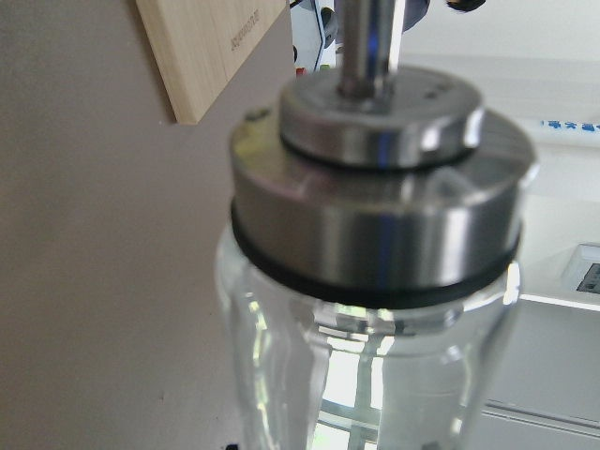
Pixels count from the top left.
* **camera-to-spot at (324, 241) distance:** 0.345 m
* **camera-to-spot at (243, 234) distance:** 0.391 m
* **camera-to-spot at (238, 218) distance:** 0.402 m
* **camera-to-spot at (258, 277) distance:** 0.366 m
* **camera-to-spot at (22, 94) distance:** 0.205 m
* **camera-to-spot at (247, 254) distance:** 0.381 m
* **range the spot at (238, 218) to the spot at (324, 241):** 0.098 m
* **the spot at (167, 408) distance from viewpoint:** 0.383 m
